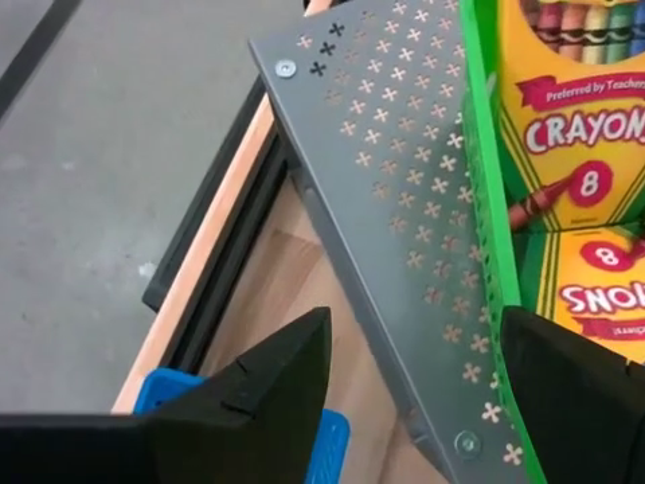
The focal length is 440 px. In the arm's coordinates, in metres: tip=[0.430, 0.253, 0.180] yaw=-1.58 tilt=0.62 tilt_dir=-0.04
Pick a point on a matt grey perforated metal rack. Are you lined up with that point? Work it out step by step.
Matt grey perforated metal rack: pixel (363, 67)
Going straight down, the gripper lands at: (404, 337)
Gap right in the image: about -0.016 m
Gap up in the image: about 0.114 m
Image right, in the arm's axes = (cos(yaw), sin(yaw)) = (cos(-1.58), sin(-1.58)) = (-0.009, -1.000)
Image up, in the arm's axes = (-sin(yaw), cos(yaw)) = (1.000, -0.009)
Move = gap right * image right + gap up * image up = -0.016 * (-0.009, -1.000) + 0.114 * (1.000, -0.009) = (0.114, 0.015) m
New position = tip + move = (0.430, 0.253) + (0.114, 0.015) = (0.544, 0.268) m
Distance to move = sqrt(0.114^2 + 0.015^2) = 0.115 m
Lined up (within 0.02 m)? 0.115 >= 0.02, so no
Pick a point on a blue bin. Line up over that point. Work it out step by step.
Blue bin: pixel (168, 382)
Going straight down, the gripper lands at: (404, 337)
Gap right in the image: about -0.121 m
Gap up in the image: about -0.018 m
Image right, in the arm's axes = (cos(yaw), sin(yaw)) = (cos(-1.58), sin(-1.58)) = (-0.009, -1.000)
Image up, in the arm's axes = (-sin(yaw), cos(yaw)) = (1.000, -0.009)
Move = gap right * image right + gap up * image up = -0.121 * (-0.009, -1.000) + (-0.018) * (1.000, -0.009) = (-0.017, 0.121) m
New position = tip + move = (0.430, 0.253) + (-0.017, 0.121) = (0.413, 0.374) m
Distance to move = sqrt((-0.017)^2 + 0.121^2) = 0.122 m
Already lined up (within 0.02 m)? 0.122 >= 0.02, so no
